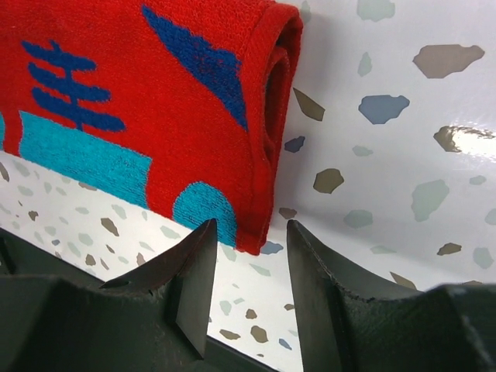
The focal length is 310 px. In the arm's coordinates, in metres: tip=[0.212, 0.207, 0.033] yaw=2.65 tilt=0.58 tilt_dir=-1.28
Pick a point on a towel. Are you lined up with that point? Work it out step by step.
Towel: pixel (152, 101)
Where the gripper would land: (257, 219)
Gap right in the image ≈ -0.060 m
Gap up in the image ≈ 0.054 m
Image right, in the arm's axes = (cos(yaw), sin(yaw)) = (cos(2.65), sin(2.65)) = (-0.882, 0.472)
Image up, in the arm's axes = (-sin(yaw), cos(yaw)) = (-0.472, -0.882)
Move = gap right × image right + gap up × image up = -0.060 × (-0.882, 0.472) + 0.054 × (-0.472, -0.882) = (0.027, -0.076) m
Target = tip + move = (0.212, 0.207) + (0.027, -0.076) = (0.239, 0.131) m
Length of the move = √(0.027² + (-0.076)²) = 0.081 m
Lined up (within 0.02 m)? 0.081 ≥ 0.02, so no
